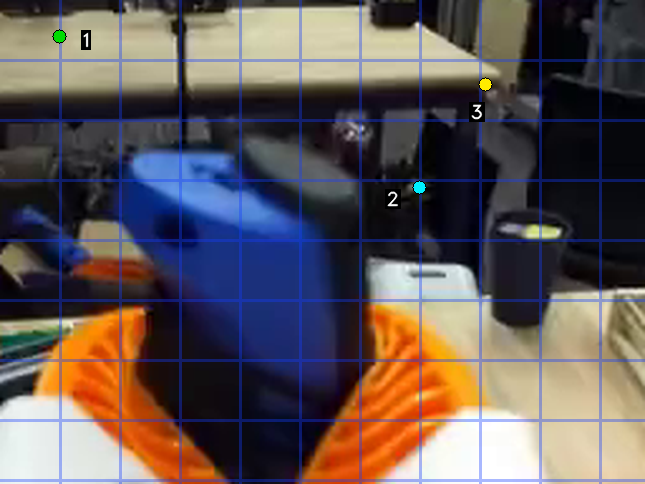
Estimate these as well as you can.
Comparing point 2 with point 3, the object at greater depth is point 2.
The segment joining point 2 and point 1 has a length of 1.2 m.
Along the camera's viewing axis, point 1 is 2.6 m out.
